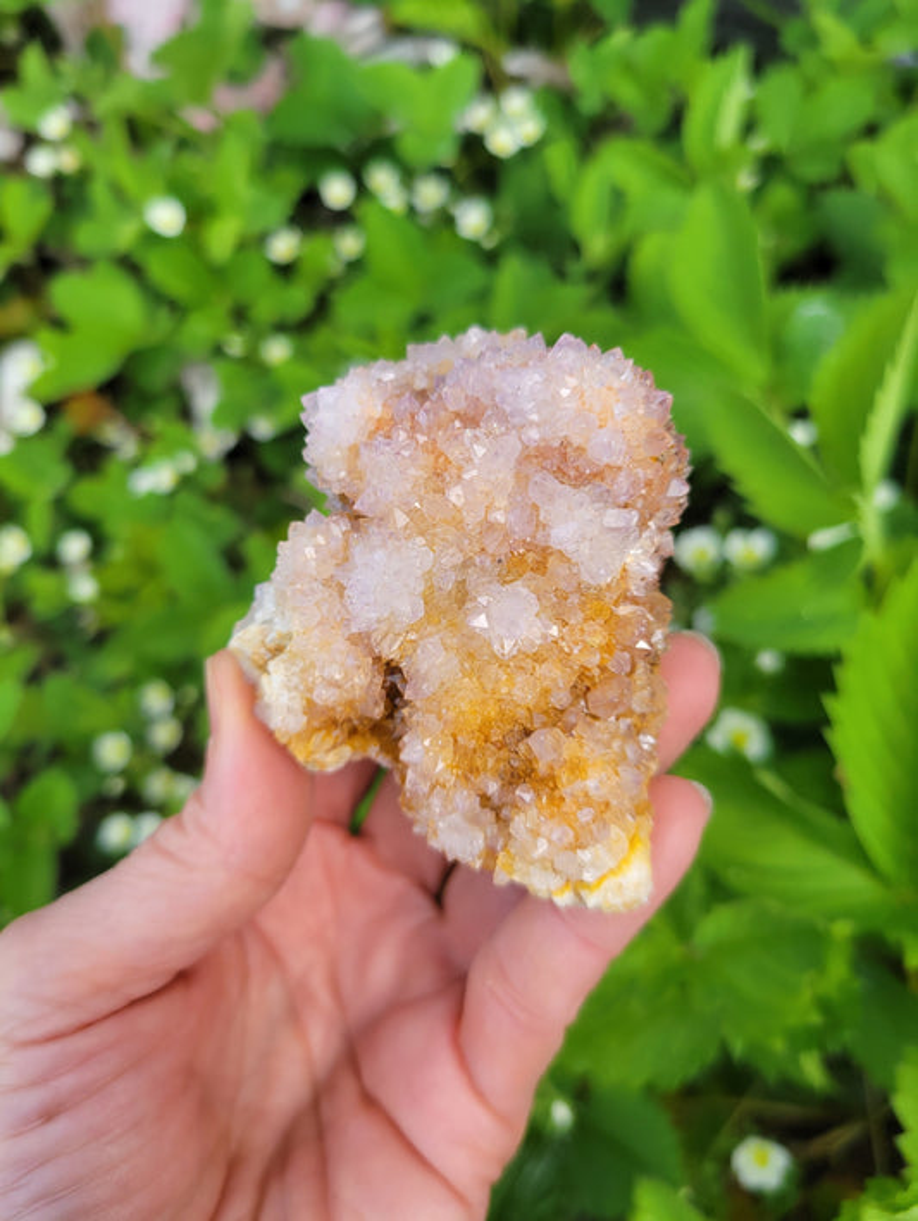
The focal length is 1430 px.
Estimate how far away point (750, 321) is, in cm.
26.8
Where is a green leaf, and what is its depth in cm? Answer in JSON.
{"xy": [786, 848], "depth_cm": 26.3}
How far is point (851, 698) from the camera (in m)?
0.25
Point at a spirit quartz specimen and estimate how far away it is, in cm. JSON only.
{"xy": [484, 601], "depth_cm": 20.5}
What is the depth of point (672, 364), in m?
0.28
